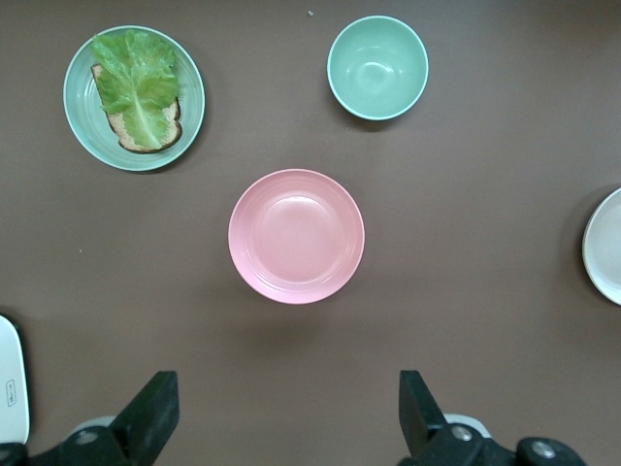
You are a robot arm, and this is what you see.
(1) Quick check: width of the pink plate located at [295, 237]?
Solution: ~19.9 cm
